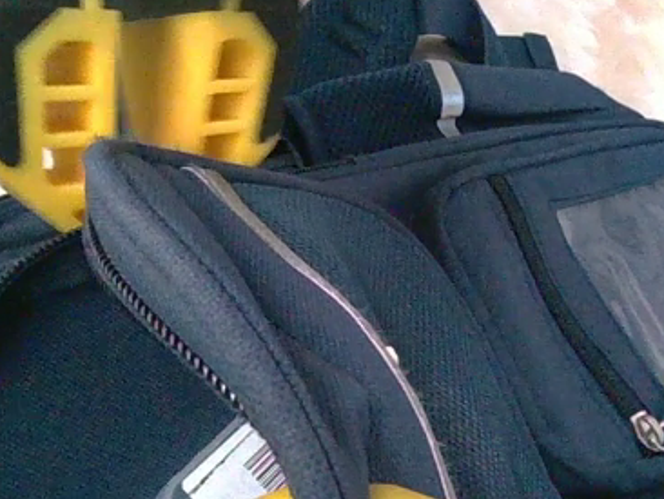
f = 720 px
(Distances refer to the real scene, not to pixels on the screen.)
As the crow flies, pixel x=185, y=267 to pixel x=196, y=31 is 8.6 cm.
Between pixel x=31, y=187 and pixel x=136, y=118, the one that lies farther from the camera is pixel x=136, y=118.
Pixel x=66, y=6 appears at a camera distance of 13.6 cm.
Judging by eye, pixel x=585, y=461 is 21.5 cm from the camera.
